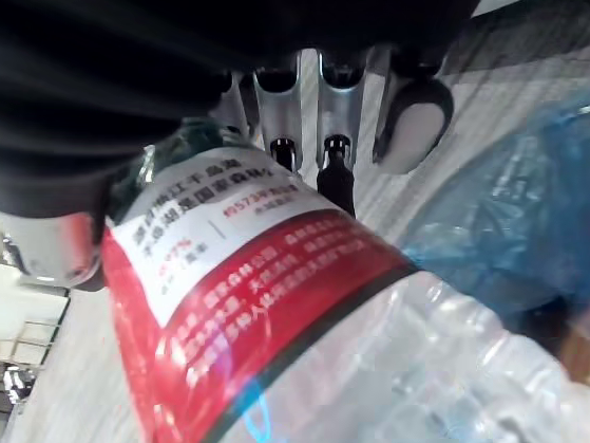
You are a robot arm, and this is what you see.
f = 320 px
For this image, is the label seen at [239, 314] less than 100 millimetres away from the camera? yes
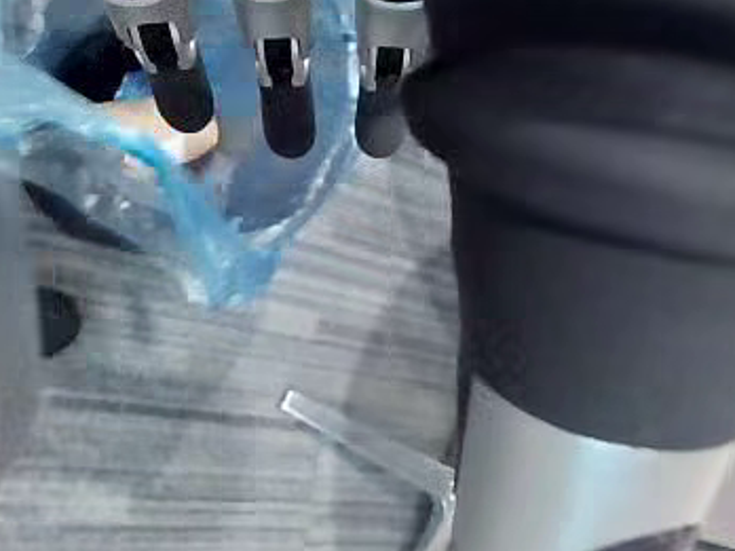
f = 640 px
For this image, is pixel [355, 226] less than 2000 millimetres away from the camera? yes
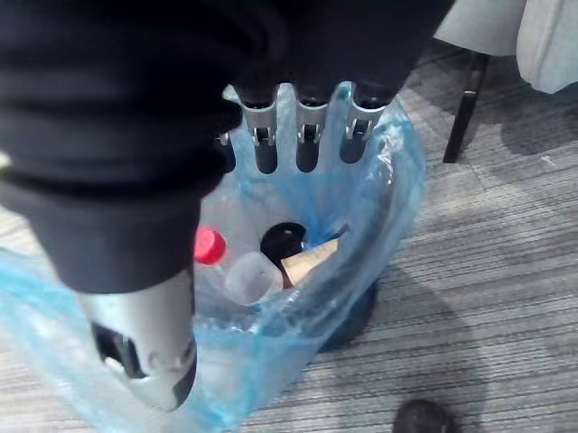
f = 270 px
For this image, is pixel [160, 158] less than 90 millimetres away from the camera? yes
